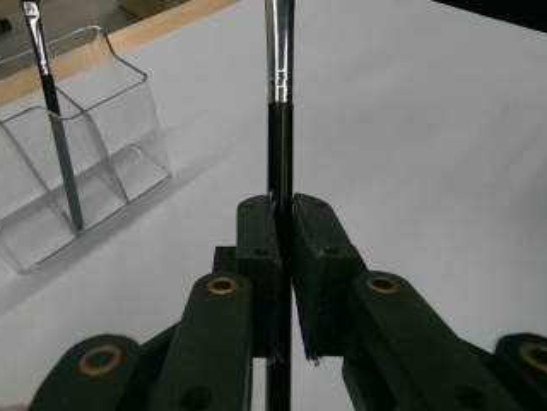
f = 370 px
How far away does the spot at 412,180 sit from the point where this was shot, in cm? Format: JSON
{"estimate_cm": 28.7}
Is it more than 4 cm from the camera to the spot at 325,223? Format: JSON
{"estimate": true}
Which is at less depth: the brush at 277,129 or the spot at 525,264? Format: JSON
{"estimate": "brush at 277,129"}
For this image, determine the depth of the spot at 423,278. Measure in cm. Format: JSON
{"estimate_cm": 23.5}
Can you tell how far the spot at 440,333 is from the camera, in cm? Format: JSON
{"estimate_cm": 6.0}
